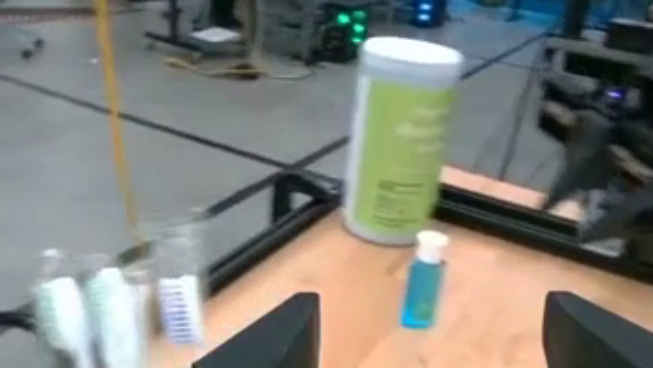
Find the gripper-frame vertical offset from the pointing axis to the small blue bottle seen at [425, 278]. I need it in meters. 0.186 metres down
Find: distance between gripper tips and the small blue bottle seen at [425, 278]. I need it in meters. 0.428 metres
